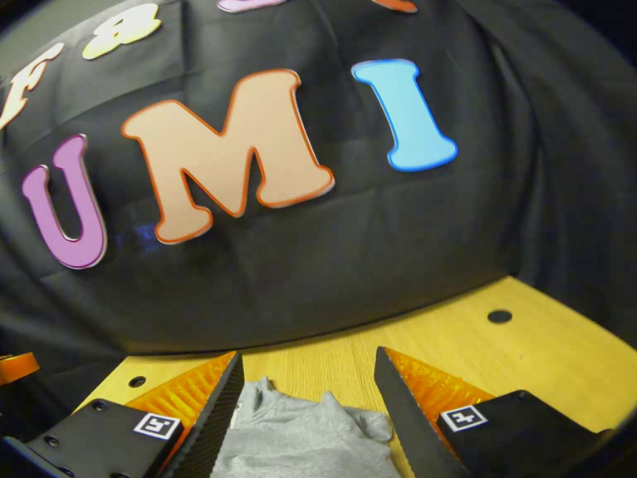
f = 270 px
**Question:** Please identify which of the surface at 511,272 and the surface at 276,238 is nearest the camera.
A: the surface at 511,272
B: the surface at 276,238
**Answer:** B

**Question:** Checking: how far is the surface at 437,229 from my camera right now?
A: 51 centimetres
B: 34 centimetres
**Answer:** A

**Question:** how much behind the surface at 176,103 is the surface at 512,120
A: 7 centimetres
B: 12 centimetres
**Answer:** B

**Question:** The surface at 361,429 vs the surface at 182,345: is the first one farther from the camera?
A: Yes
B: No
**Answer:** B

